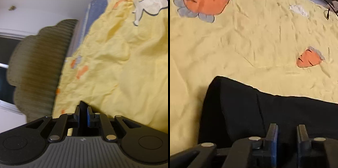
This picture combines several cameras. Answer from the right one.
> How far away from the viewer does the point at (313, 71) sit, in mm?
430
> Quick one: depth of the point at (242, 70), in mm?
347
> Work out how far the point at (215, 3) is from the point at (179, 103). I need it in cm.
28.8
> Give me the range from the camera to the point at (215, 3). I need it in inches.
18.1
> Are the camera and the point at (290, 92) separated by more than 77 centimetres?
Nope.
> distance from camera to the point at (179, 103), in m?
0.257
